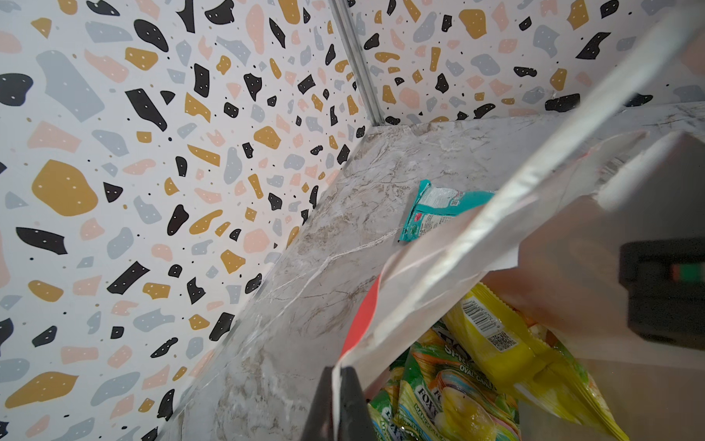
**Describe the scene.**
A pale bag or container with an open top holds colourful snack-like packets, including a yellow one with a barcode, on a marbled surface. A teal packet lies just behind it, and dark gripper parts show at the edges of the view. The walls behind have a terrazzo pattern of orange, black, pink and grey shapes.

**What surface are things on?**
A grey marble-patterned surface

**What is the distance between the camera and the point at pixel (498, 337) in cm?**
21.1 cm

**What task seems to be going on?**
The gripper seems to be packing packets into a bag or container, or taking them out.

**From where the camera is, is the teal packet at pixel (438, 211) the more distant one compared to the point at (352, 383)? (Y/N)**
Y

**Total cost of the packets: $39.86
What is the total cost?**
The total cost is $39.86.

